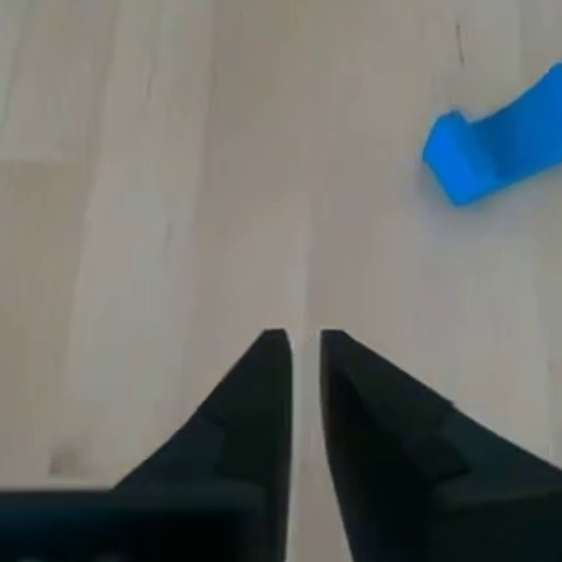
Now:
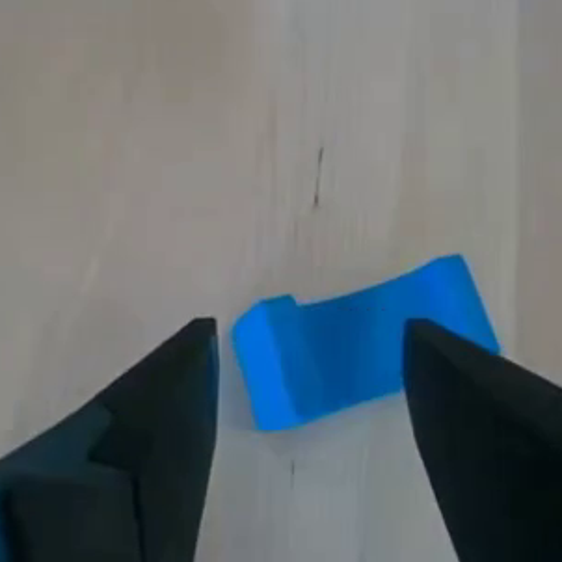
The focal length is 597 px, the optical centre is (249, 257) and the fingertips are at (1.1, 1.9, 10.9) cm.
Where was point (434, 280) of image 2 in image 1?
[557, 83]
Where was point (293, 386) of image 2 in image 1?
[475, 170]
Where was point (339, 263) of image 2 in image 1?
[486, 87]
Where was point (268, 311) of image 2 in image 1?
[447, 127]
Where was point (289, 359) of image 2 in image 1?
[469, 153]
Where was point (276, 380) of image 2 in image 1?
[461, 169]
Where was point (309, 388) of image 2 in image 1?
[488, 170]
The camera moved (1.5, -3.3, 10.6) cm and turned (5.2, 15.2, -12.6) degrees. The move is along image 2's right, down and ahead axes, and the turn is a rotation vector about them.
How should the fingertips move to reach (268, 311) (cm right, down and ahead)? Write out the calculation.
Same point in image 1: (447, 127)
Lens distortion: small
Corrected for the turn = (447, 127) rotated by (-5.2, -15.2, 12.6) degrees = (297, 214)
Disparity in y = 214 - 311 = -97 px
Pixels from centre = 214 - 257 = -43 px
Depth = (focal length * move down - pixels from centre * move ahead) / disparity = (597 * (-3.3) - (-43) * 10.6) / (-97) = (-1970.1 - (-455.8)) / (-97) = -1514.3 / (-97) = 15.6 cm
Right of the camera = (x - centre x) * depth / focal length = (268 - 249) * 15.6 / 597 = 0.5 cm
Down from the camera = (y - centre y) * depth / focal length = (311 - 257) * 15.6 / 597 = 1.4 cm
Offset = (right, down, depth) - fingertips = (0.5, 1.4, 15.6) - (1.1, 1.9, 10.9) = (-0.6, -0.5, 4.7) cm
Would closing now pinch that exact spot? no
